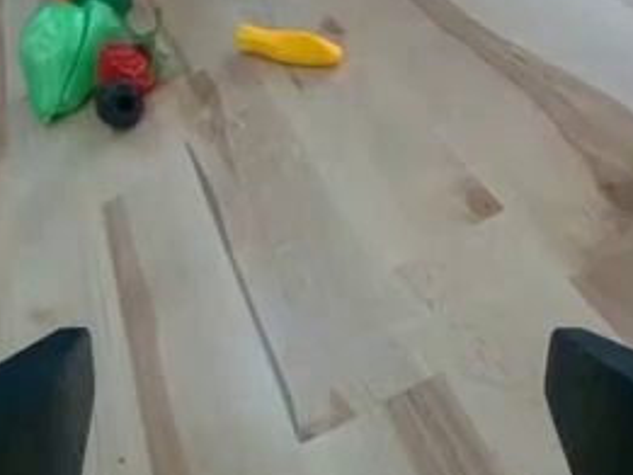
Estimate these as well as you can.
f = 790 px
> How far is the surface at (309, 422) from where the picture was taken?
Depth: 9 in.
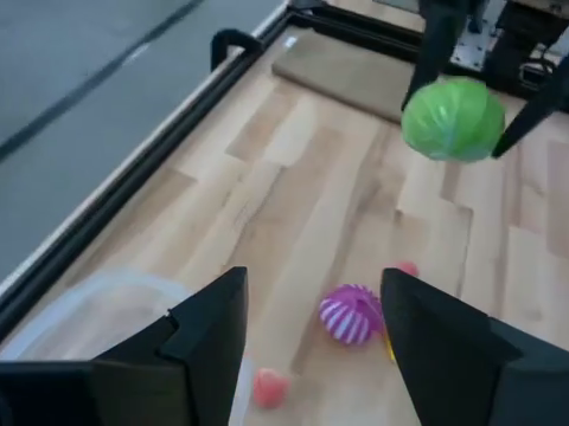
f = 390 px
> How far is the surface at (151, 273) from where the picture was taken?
Depth: 15 in.
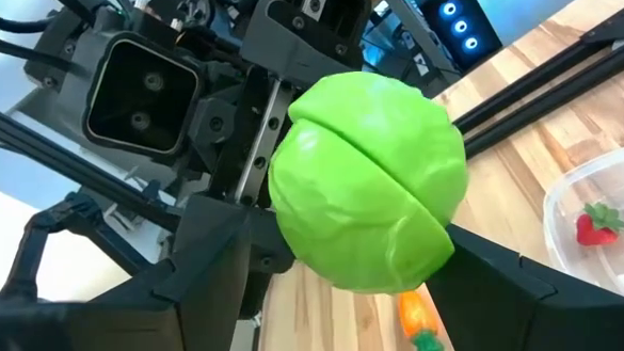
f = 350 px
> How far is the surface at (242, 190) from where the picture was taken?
Depth: 6 in.
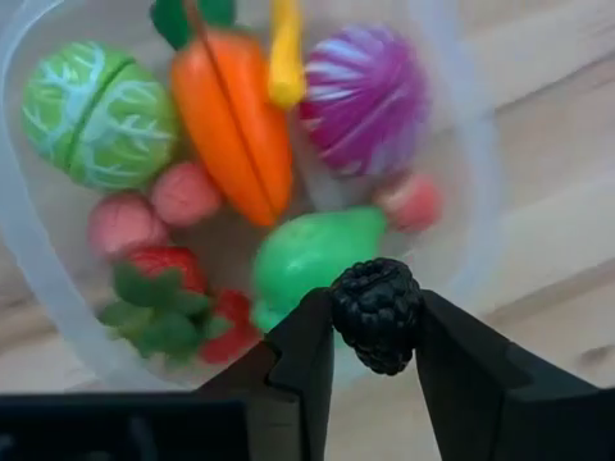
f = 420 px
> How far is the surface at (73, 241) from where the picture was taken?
Depth: 8 in.
